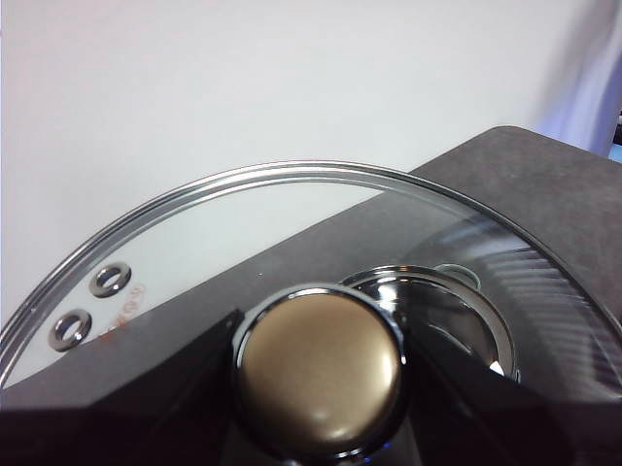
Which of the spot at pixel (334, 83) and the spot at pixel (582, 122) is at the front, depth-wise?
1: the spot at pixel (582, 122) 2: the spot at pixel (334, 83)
2
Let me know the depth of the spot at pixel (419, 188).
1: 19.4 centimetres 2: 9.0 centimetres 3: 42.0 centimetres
1
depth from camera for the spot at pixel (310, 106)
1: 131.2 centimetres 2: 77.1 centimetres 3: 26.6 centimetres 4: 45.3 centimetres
2
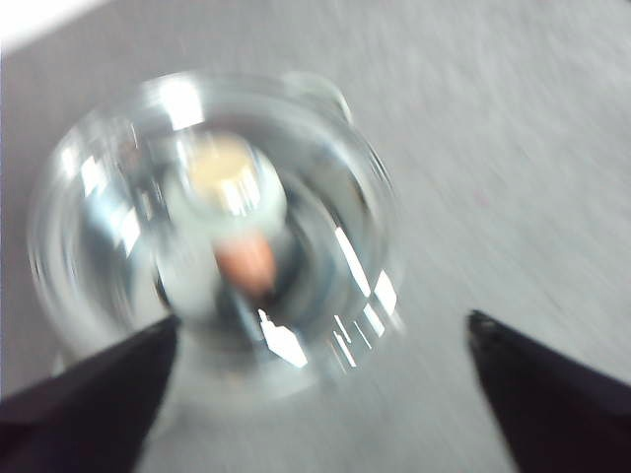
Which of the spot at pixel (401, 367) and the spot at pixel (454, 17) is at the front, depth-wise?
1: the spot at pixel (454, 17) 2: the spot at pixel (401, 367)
2
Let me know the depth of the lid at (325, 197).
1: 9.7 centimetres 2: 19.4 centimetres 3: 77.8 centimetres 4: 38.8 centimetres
4
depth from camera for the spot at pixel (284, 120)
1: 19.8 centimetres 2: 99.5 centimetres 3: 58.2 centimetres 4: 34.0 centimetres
4
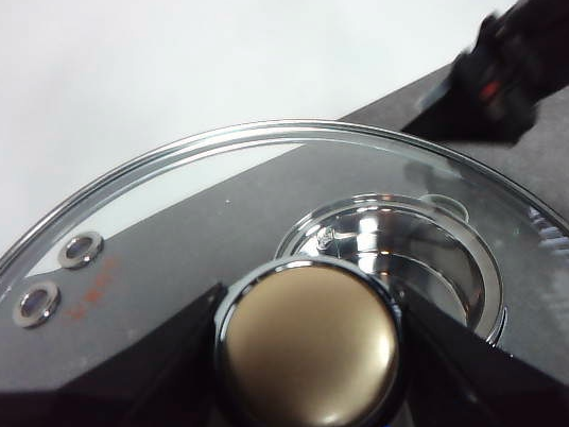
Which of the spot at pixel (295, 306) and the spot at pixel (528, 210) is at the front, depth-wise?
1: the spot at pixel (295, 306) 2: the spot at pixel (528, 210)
1
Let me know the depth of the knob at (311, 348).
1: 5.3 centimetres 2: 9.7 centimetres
2
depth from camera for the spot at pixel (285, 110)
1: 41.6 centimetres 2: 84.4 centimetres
2
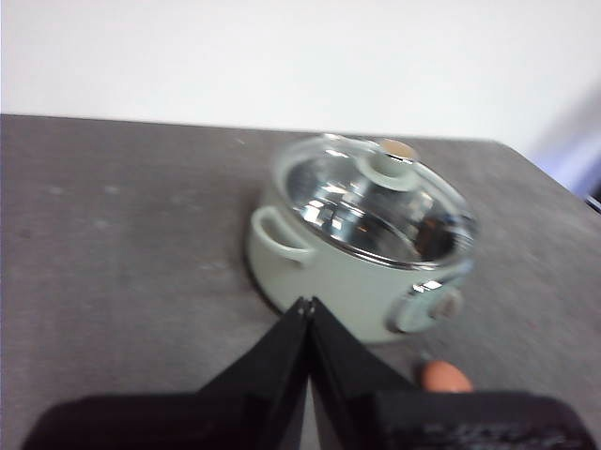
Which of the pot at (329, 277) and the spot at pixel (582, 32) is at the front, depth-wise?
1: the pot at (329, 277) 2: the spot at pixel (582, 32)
1
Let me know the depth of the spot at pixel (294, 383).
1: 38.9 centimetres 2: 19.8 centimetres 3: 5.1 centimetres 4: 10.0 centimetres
4
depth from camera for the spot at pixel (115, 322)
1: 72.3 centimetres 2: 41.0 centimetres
2
